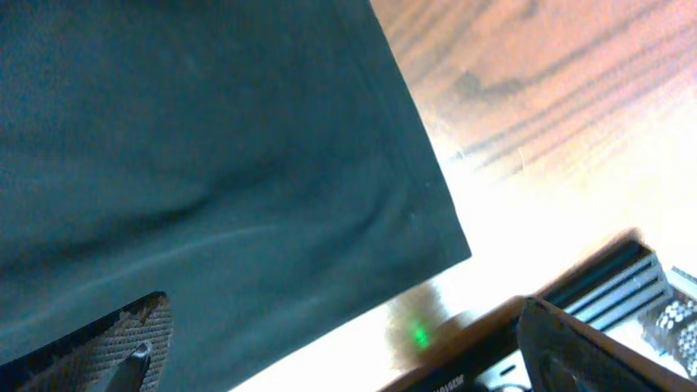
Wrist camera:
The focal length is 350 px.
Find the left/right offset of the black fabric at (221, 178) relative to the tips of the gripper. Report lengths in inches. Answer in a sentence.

The side offset from the fingertips to the black fabric at (221, 178) works out to 3 in left.

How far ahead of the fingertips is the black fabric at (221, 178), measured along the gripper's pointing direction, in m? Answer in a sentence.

The approach depth from the fingertips to the black fabric at (221, 178) is about 0.13 m.

